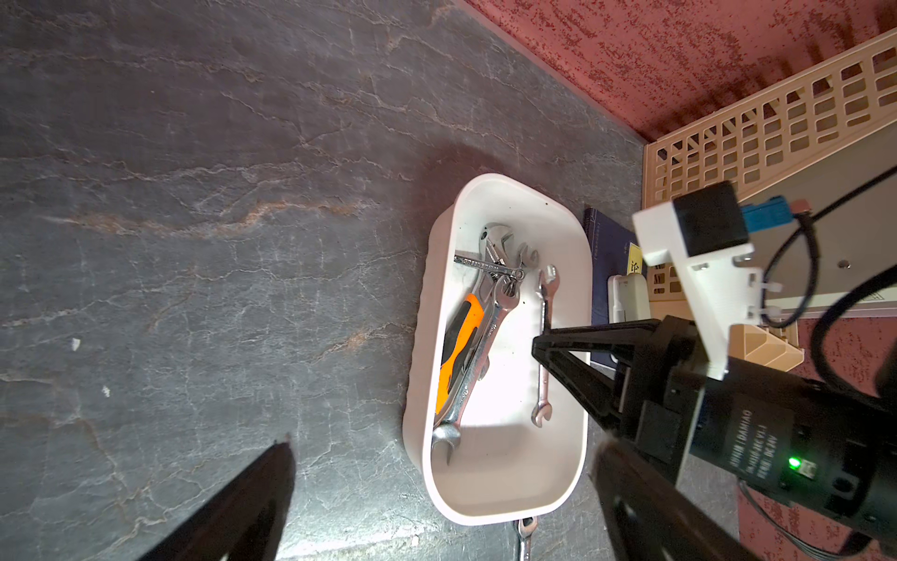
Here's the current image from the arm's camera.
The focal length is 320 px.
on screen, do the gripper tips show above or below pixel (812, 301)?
below
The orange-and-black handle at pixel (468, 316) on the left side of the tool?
no
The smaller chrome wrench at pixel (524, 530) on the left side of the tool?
no
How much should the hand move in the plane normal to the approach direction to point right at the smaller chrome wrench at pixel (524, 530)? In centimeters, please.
8.0 centimeters right and 26.1 centimeters down
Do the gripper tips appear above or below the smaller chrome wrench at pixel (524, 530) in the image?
above
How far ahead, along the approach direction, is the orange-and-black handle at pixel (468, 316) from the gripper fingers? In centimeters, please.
18.7 centimeters
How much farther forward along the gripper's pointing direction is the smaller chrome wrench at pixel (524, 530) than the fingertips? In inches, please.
4.3 inches
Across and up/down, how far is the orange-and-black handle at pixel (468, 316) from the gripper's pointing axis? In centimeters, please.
2.3 centimeters right and 7.6 centimeters down
